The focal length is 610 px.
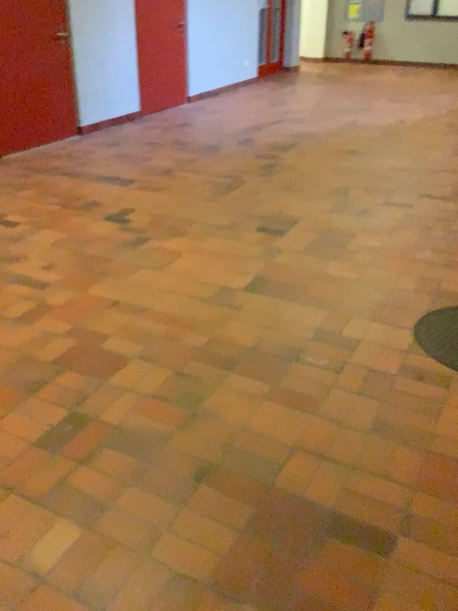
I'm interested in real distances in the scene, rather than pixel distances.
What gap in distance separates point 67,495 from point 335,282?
74.8 inches

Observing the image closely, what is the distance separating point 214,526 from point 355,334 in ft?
4.28

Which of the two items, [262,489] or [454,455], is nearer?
[262,489]

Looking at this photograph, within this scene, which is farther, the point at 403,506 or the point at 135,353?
the point at 135,353

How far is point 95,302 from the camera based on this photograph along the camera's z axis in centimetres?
304

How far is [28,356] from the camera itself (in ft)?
8.51

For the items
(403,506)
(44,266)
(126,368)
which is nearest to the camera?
(403,506)

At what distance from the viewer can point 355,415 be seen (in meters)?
2.28

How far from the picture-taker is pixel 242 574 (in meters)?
1.66

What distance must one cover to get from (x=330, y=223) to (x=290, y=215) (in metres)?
0.30

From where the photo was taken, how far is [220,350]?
267 centimetres

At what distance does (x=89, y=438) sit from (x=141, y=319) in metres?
0.87

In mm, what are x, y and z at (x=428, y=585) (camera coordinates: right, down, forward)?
(532, 745, 1645)

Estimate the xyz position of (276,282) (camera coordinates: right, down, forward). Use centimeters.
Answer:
(26, -12, 328)

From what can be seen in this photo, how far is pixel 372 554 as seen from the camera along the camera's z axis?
1.73 m

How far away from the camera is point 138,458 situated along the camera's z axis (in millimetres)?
2057

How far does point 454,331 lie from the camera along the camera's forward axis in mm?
2870

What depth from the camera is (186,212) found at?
169 inches

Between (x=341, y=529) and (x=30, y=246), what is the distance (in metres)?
2.65

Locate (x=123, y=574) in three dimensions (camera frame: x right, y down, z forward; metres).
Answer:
(-0.28, 0.73, 1.65)

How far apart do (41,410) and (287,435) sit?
0.92m

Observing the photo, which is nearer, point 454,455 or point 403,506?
point 403,506

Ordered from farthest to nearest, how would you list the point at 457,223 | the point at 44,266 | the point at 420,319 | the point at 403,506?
1. the point at 457,223
2. the point at 44,266
3. the point at 420,319
4. the point at 403,506
